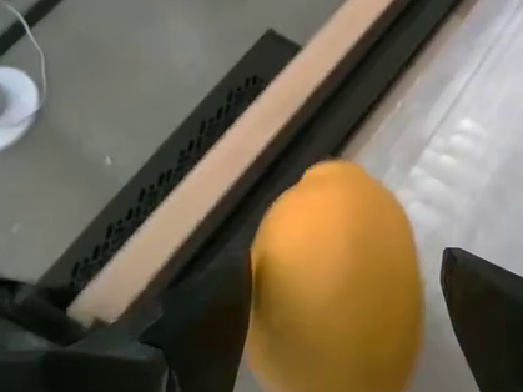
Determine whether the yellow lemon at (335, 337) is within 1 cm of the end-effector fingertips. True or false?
false
